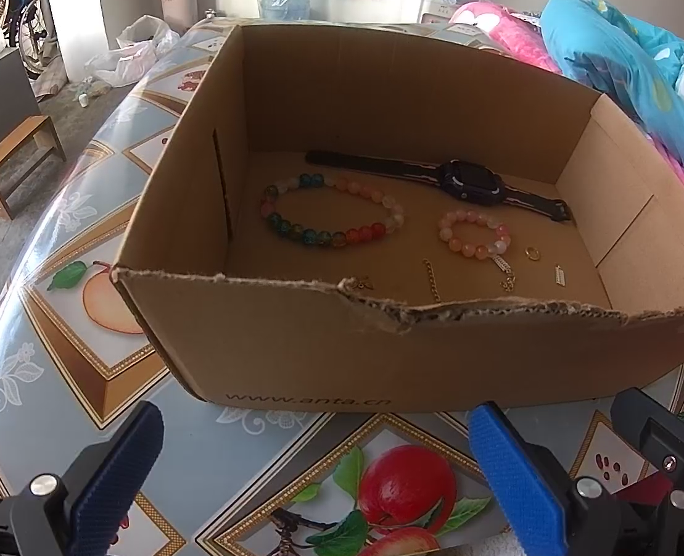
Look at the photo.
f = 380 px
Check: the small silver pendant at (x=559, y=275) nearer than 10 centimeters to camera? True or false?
false

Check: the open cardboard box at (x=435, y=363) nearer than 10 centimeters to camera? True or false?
false

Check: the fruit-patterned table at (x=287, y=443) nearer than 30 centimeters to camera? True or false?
true

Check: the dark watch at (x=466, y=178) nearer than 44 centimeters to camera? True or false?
true

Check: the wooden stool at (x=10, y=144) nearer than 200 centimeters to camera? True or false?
true

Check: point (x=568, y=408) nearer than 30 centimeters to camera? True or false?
true

